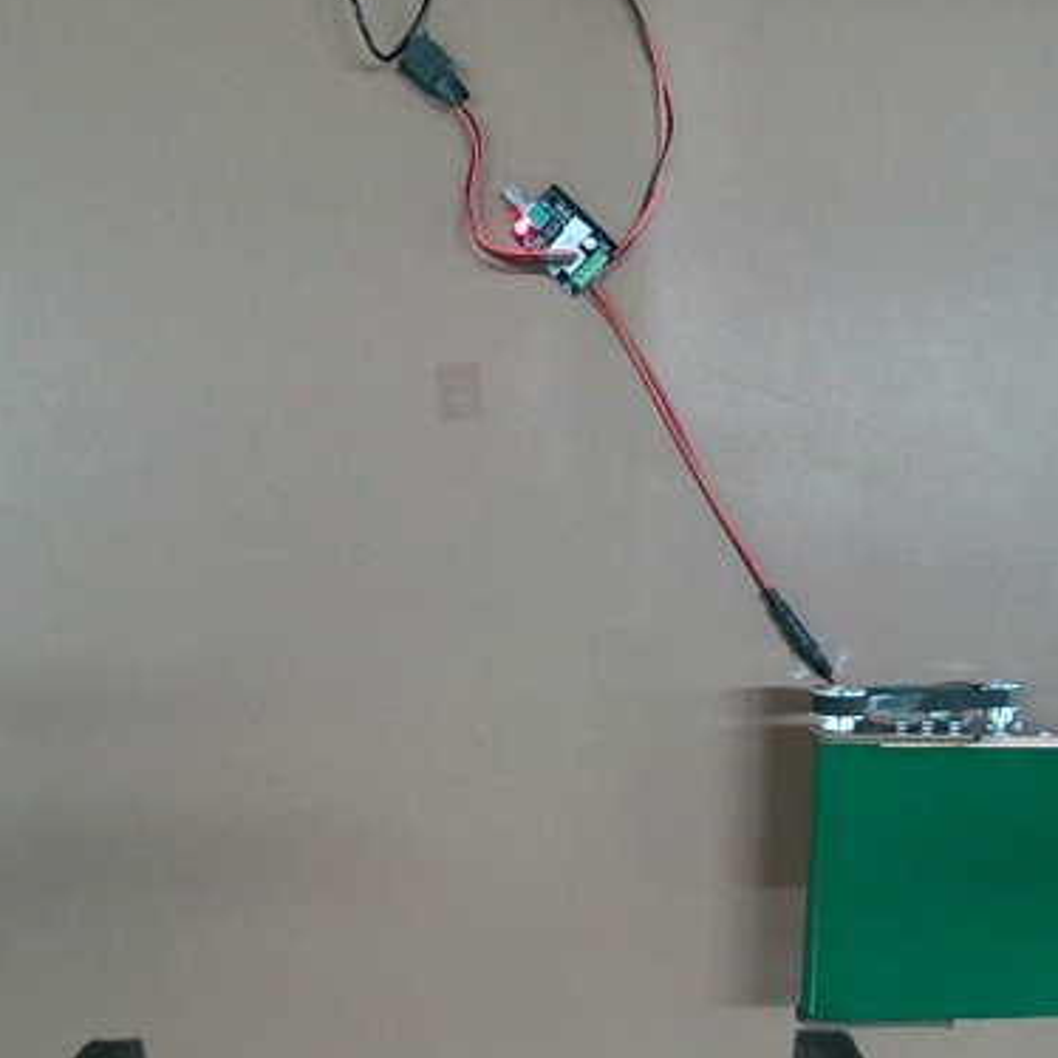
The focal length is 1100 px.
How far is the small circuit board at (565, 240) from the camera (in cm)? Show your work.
Real size ≈ 6.4 cm
Endpoints: (512, 187), (598, 273)
Size in the image = sqrt((598 - 512)^2 + (273 - 187)^2) = 122 px
Depth = focal length * real size / size in the image = 1100 * 6.4 / 122 = 57.7 cm
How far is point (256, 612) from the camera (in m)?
0.597
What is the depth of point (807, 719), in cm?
62.6
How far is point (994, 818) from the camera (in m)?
0.568
